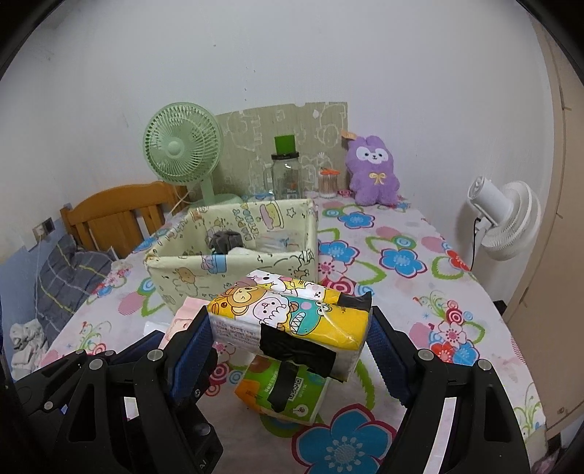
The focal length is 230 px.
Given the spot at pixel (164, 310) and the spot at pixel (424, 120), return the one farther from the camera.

The spot at pixel (424, 120) is more distant.

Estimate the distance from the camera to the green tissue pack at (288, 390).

16.2 cm.

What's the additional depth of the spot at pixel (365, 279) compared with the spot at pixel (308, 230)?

6.7 cm.

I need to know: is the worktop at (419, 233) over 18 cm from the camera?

Yep

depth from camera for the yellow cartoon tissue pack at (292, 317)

The yellow cartoon tissue pack at (292, 317) sits about 9.1 cm away.

